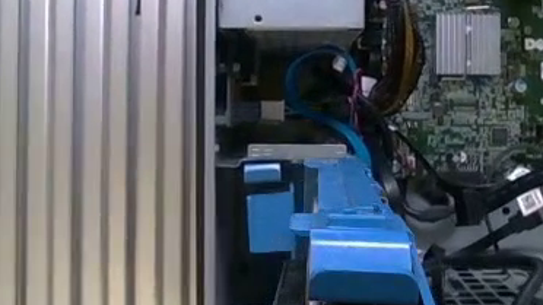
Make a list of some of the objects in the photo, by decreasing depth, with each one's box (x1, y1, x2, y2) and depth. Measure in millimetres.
1. black cable: [400, 178, 454, 223]; 397 mm
2. black cable: [460, 212, 543, 254]; 364 mm
3. blue cable: [285, 45, 371, 166]; 319 mm
4. black cable: [356, 95, 396, 159]; 313 mm

